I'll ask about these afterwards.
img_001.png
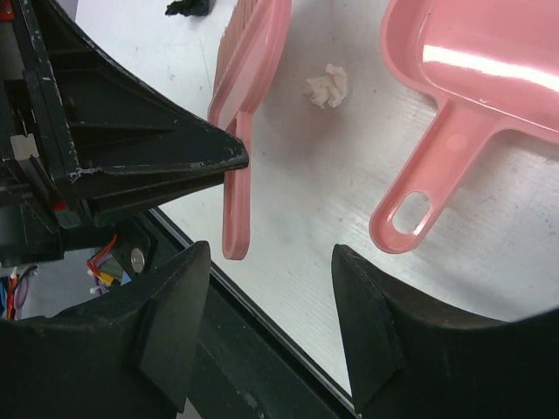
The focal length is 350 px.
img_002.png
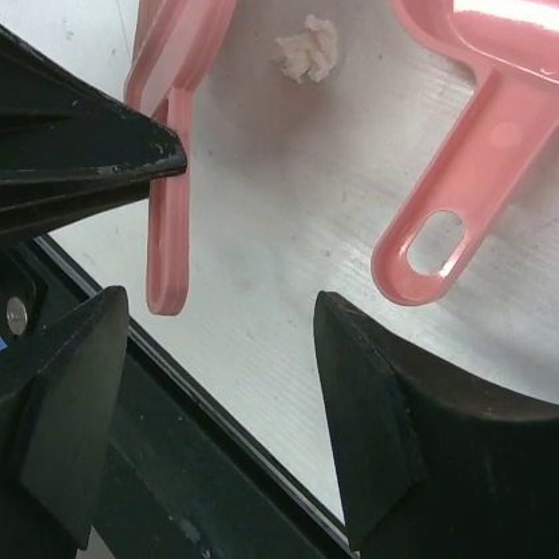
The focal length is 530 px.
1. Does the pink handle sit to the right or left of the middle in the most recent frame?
right
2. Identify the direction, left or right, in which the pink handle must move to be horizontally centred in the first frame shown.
left
